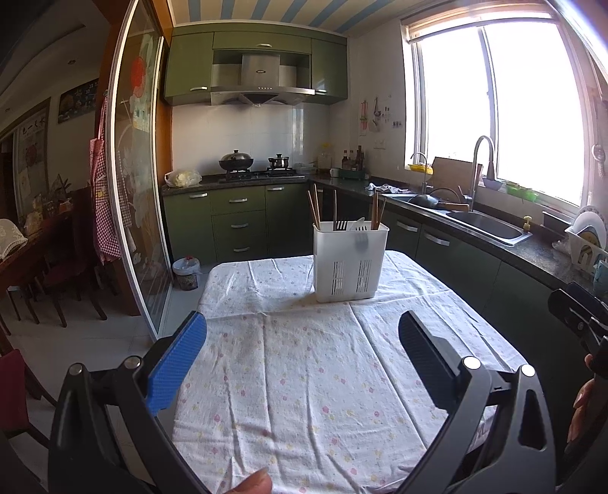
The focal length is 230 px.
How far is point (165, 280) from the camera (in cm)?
160.9
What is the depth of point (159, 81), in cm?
137.1
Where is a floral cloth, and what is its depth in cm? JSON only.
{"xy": [304, 372], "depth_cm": 31.3}
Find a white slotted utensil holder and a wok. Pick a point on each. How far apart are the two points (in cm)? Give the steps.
White slotted utensil holder: at (350, 262), depth ≈ 44.7 cm
Wok: at (236, 163), depth ≈ 190.2 cm
Difference across the image ≈ 102.2 cm
Depth difference = 190.2 - 44.7 = 145.5 cm
Total distance = sqrt(difference across the image^2 + depth difference^2) = sqrt(102.2^2 + 145.5^2) = 177.8 cm
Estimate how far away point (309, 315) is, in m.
0.438
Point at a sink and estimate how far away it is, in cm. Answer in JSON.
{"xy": [483, 224], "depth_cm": 94.8}
